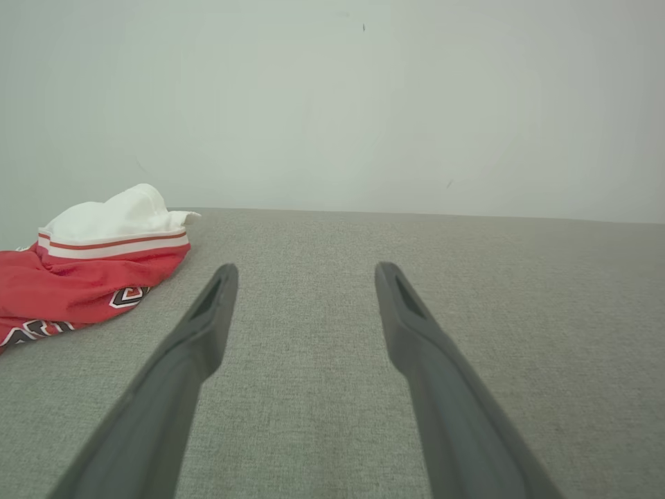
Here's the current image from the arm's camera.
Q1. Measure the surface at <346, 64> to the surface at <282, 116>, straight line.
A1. roughly 0.133 metres

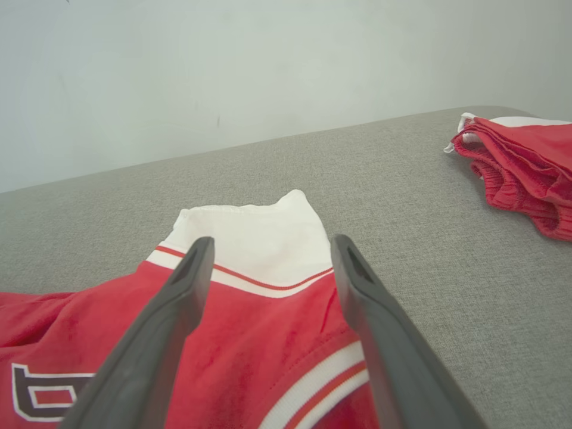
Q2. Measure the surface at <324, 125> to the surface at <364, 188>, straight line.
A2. roughly 0.359 metres

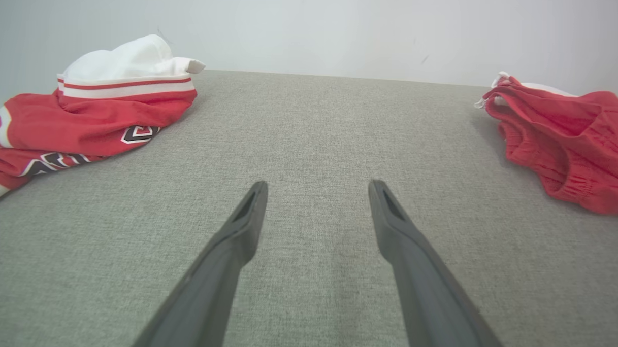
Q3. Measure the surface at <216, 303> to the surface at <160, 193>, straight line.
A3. roughly 0.163 metres

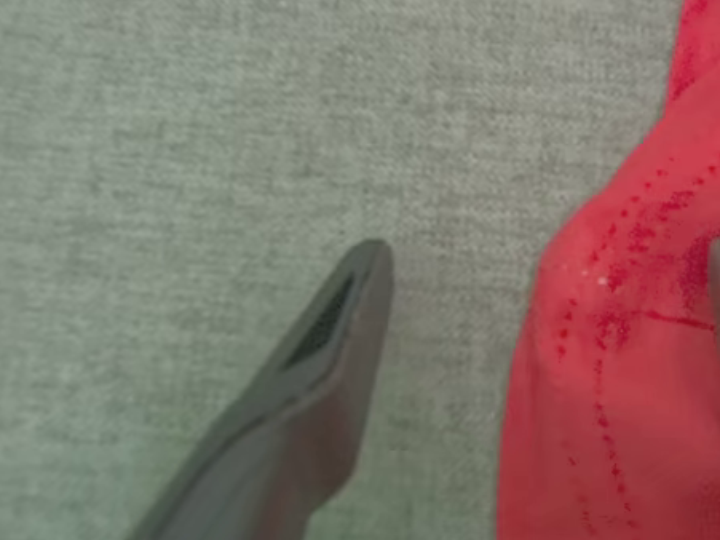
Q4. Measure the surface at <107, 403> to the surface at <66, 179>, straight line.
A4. roughly 0.032 metres

